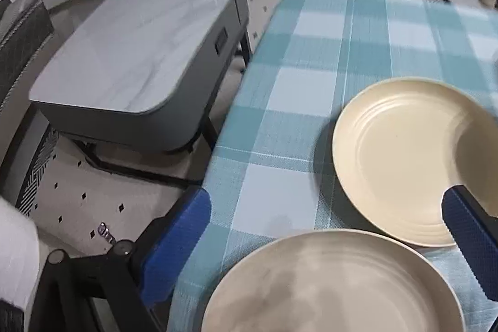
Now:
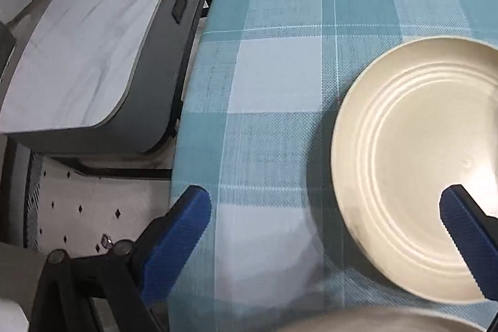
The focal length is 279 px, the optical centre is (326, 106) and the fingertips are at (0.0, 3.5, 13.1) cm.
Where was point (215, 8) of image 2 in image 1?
[263, 43]
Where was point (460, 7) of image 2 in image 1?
[438, 63]
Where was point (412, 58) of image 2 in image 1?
[395, 90]
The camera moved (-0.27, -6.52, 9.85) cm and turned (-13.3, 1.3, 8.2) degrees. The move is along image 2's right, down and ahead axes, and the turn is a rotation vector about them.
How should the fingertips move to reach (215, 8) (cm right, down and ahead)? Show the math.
Same point in image 1: (263, 43)
Lens distortion: too large to triangulate
Estimated depth ≈ 27.3 cm
Right of the camera ≈ -12.0 cm
Down from the camera ≈ -10.6 cm
Offset = (right, down, depth) - fingertips = (-12.0, -10.6, 27.3) - (0.0, 3.5, 13.1) = (-12.0, -14.1, 14.2) cm
Would closing now pinch that exact spot? no
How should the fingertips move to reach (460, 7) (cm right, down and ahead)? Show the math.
Same point in image 1: (438, 63)
Lens distortion: too large to triangulate
Estimated depth ≈ 26.4 cm
Right of the camera ≈ 14.5 cm
Down from the camera ≈ -10.8 cm
Offset = (right, down, depth) - fingertips = (14.5, -10.8, 26.4) - (0.0, 3.5, 13.1) = (14.5, -14.3, 13.3) cm
Would closing now pinch that exact spot? no
